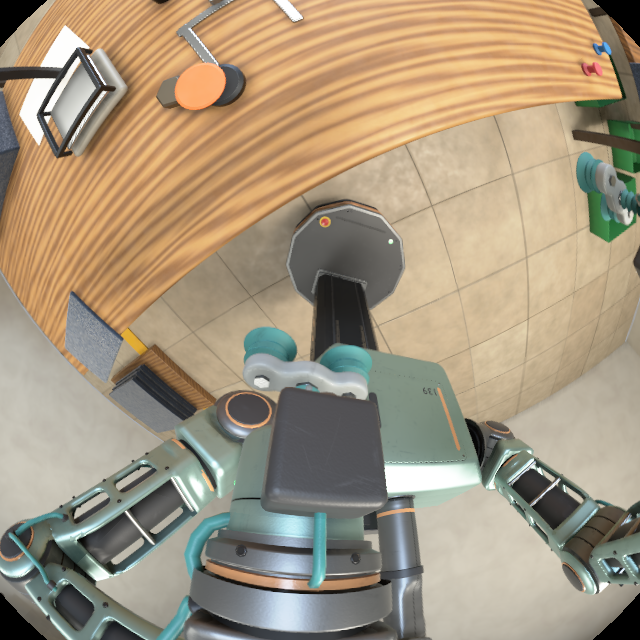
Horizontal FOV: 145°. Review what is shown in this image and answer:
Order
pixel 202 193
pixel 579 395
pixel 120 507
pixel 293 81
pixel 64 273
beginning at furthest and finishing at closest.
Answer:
1. pixel 579 395
2. pixel 64 273
3. pixel 202 193
4. pixel 293 81
5. pixel 120 507

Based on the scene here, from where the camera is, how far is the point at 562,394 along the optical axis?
2.204 metres

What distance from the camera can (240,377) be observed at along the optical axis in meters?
2.016

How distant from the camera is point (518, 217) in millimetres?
1153

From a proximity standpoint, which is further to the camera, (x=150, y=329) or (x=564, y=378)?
(x=564, y=378)

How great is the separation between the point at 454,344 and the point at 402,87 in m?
1.795

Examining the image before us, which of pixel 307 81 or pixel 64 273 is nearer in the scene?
pixel 307 81

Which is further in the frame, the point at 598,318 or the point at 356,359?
the point at 598,318

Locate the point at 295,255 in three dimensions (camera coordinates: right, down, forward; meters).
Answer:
(-0.111, -0.293, 1.124)

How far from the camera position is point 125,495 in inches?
6.16

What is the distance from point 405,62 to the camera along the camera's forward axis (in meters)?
0.301

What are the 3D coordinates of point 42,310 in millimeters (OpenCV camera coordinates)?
(-1328, -45, 683)

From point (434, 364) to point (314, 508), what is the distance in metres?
0.515

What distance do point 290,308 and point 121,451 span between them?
3.245 metres

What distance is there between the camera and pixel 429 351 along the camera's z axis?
1.805 metres

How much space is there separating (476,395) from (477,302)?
1.209m

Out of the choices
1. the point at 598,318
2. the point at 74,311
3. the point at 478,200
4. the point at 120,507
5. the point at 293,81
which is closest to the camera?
the point at 120,507

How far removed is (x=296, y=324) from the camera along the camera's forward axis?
1.675 m

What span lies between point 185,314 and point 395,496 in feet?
5.733

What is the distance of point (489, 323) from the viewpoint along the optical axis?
1638 millimetres

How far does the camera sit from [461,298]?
1.522 m

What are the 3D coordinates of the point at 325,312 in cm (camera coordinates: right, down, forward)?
(2.0, -2.7, 90.2)

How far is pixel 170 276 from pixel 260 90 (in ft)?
1.697
